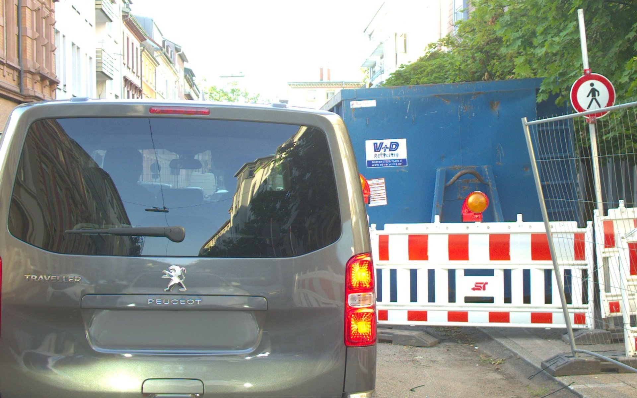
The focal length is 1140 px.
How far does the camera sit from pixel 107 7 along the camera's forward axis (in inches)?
1985

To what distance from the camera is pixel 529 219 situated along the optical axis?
12.4m

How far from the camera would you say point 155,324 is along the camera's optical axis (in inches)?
190

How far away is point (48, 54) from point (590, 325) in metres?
28.5

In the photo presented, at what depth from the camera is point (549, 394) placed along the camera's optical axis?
838 centimetres

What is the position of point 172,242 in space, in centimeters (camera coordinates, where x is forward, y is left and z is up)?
(477, 60, -20)

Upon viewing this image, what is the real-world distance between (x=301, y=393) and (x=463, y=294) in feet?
22.4

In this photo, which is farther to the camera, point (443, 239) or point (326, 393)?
point (443, 239)

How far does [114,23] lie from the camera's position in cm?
5438

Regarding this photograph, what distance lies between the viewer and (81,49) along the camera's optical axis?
1739 inches

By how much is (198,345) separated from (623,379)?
477cm

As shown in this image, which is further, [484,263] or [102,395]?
[484,263]

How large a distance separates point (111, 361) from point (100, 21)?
4599 centimetres

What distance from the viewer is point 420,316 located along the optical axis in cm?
1097

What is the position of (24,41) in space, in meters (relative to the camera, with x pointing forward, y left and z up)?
(33.25, 8.54, 4.45)

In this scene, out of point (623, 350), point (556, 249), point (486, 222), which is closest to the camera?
point (623, 350)

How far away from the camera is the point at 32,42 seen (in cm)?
3380

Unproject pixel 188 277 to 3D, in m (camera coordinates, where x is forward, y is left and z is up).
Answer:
(4.78, 0.54, -0.34)

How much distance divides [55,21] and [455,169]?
27555mm

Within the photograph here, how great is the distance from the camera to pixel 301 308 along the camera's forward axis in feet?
15.9

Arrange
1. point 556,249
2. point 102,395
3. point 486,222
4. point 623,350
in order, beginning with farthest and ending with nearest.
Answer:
point 486,222
point 556,249
point 623,350
point 102,395

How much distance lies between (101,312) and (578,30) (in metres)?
7.11
